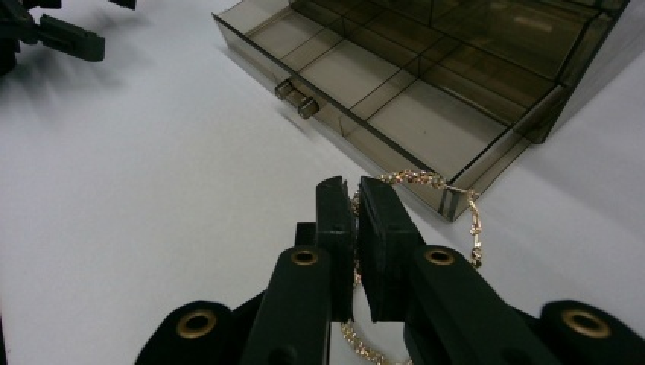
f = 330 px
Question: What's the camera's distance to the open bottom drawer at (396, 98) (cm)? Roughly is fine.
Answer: roughly 21 centimeters

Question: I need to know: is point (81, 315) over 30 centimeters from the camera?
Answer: no

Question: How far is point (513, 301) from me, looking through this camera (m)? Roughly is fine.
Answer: roughly 0.14 meters

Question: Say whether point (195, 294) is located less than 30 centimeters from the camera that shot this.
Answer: yes

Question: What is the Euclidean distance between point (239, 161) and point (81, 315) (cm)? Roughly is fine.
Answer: roughly 11 centimeters

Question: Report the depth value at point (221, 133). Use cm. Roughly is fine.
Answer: roughly 22 centimeters

